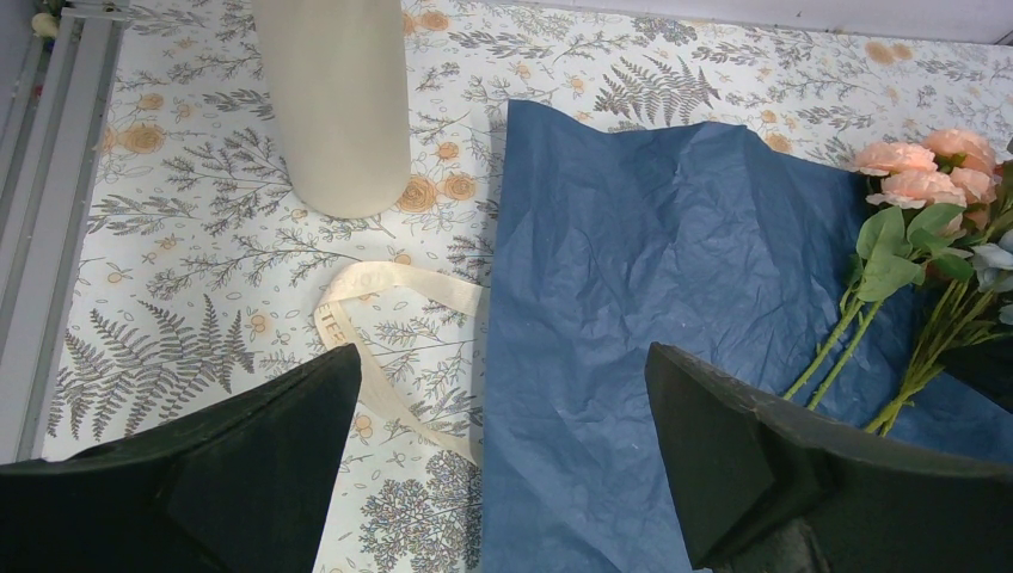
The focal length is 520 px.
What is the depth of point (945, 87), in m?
0.654
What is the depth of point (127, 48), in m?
0.445
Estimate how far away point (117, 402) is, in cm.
33.9
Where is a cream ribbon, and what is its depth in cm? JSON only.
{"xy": [367, 277], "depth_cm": 38.4}
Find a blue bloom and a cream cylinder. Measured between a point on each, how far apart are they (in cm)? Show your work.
Blue bloom: pixel (989, 253), depth: about 46.8 cm
Cream cylinder: pixel (332, 41), depth: about 26.7 cm
Gap across the image: about 54.3 cm
Depth gap = 46.8 - 26.7 = 20.1 cm
Distance = sqrt(gap across the image^2 + depth gap^2) = sqrt(54.3^2 + 20.1^2) = 57.9 cm
